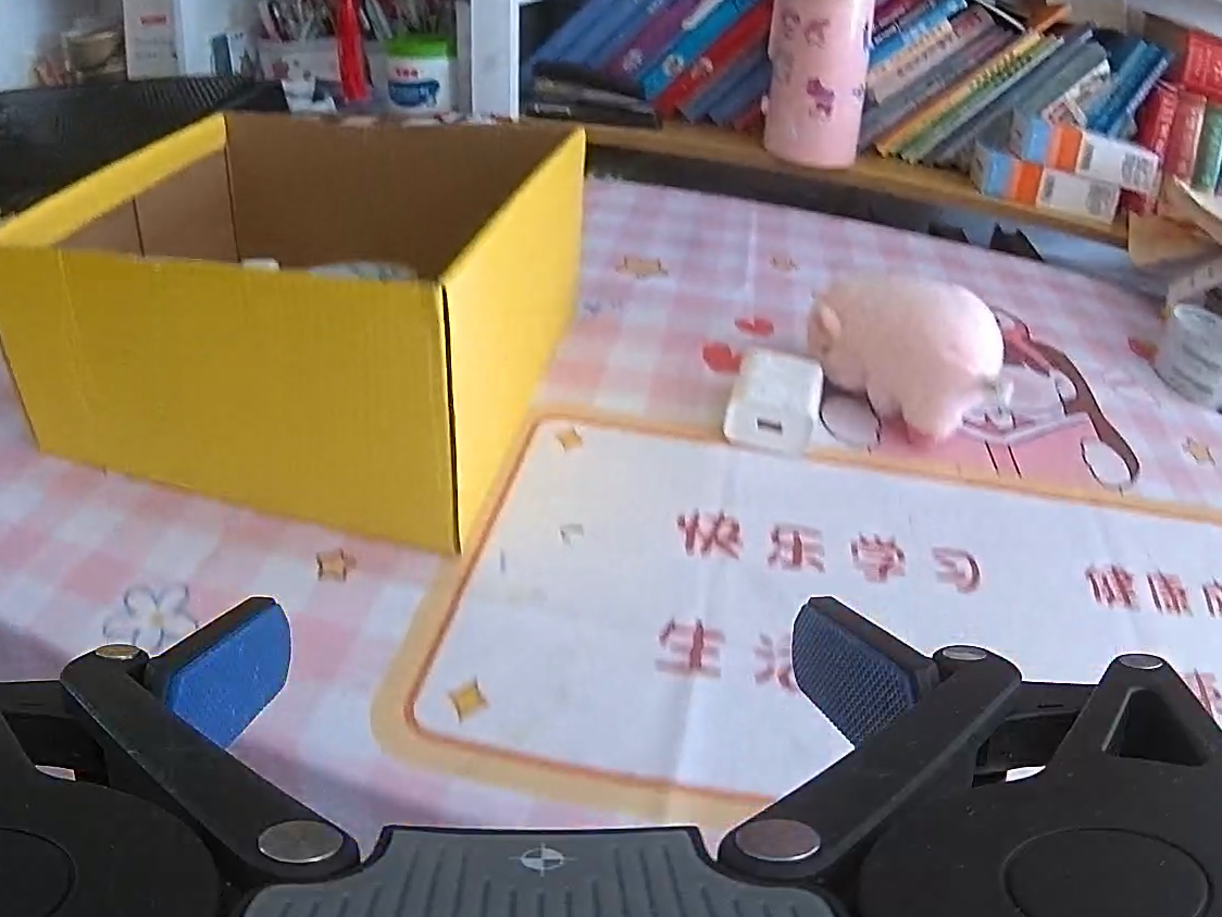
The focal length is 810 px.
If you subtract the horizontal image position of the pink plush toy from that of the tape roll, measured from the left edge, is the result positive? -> yes
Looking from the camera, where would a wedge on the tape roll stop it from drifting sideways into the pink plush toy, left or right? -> left
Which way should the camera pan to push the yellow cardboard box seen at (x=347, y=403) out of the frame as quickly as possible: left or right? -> right
